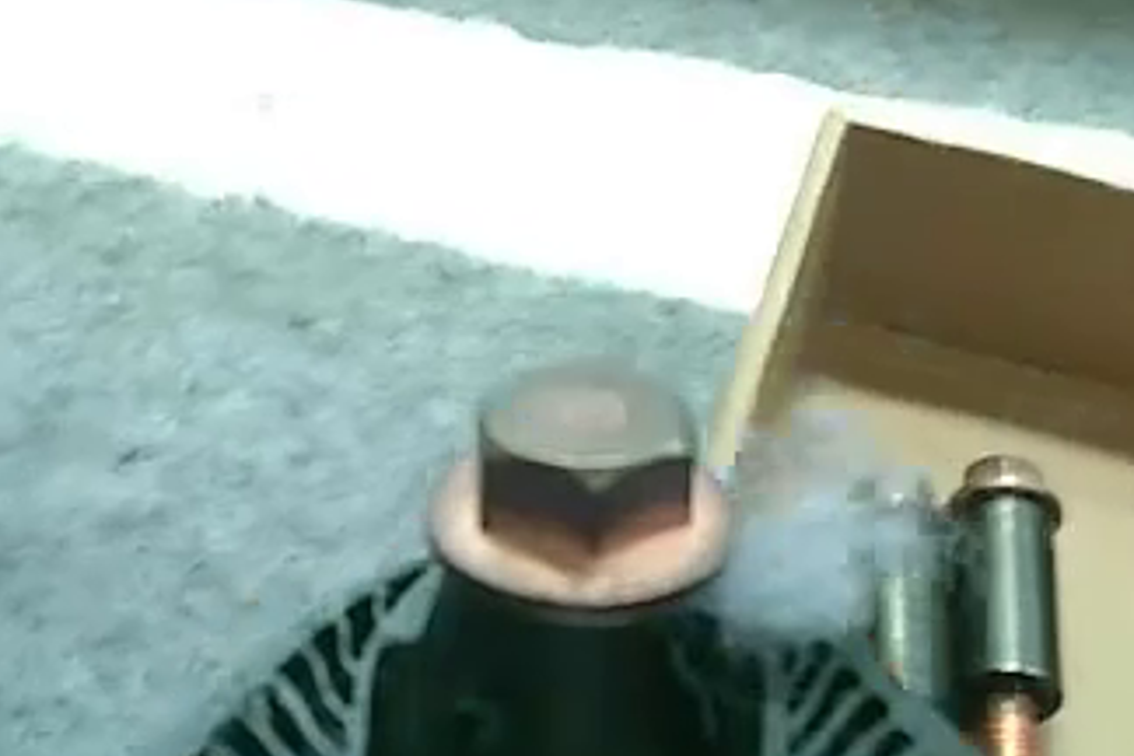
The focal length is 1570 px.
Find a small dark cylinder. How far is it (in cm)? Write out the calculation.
Location: (1009, 516)
Endpoints: (962, 592), (1056, 590)
Span in the image = √((1056 − 962)² + (592 − 590)²) = 94 px
Real span ≈ 1.5 cm
Distance from the camera = focal length × real span / span in the image = 1570 × 1.5 / 94 = 25.1 cm
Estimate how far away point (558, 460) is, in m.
0.103
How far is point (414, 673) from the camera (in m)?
0.110
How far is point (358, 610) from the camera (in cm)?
11.5
